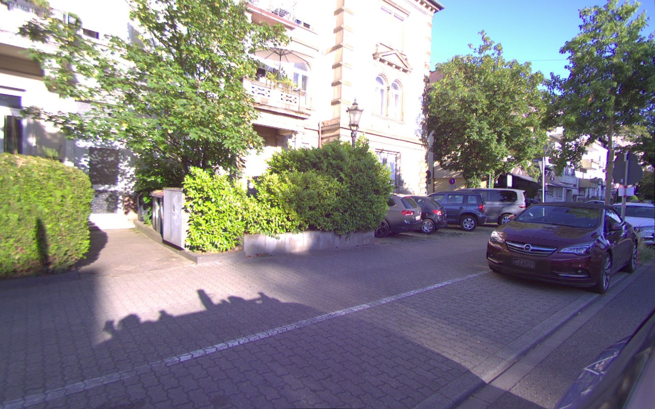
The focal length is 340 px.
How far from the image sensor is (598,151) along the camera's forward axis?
5575cm

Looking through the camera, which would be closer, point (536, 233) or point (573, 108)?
point (536, 233)

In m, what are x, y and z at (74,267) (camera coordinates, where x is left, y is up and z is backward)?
(3.91, -1.01, -5.32)

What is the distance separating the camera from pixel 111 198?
422 inches

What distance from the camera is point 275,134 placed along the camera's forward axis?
52.2 feet

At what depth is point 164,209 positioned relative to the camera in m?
7.71

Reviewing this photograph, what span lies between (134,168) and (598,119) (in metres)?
15.5

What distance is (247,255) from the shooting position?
702 cm

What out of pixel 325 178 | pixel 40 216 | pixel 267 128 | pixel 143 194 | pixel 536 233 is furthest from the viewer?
pixel 267 128

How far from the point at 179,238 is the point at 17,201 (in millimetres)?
2771

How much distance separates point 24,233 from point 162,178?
17.4ft

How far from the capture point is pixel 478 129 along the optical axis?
18707 millimetres

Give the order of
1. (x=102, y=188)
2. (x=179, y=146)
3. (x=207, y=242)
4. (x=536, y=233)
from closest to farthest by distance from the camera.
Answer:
(x=536, y=233), (x=207, y=242), (x=179, y=146), (x=102, y=188)

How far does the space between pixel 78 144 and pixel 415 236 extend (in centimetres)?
1085

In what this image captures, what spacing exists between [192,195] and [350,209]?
12.4ft

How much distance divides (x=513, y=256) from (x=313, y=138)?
12995mm

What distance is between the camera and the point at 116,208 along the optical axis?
10.8 meters

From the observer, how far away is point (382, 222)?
11.3m

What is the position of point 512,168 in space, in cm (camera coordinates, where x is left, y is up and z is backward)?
(-1461, 242, -2617)

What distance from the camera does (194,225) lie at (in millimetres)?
6664

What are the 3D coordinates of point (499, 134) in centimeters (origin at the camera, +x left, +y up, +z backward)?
(-989, 355, -1896)

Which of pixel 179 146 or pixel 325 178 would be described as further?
pixel 325 178
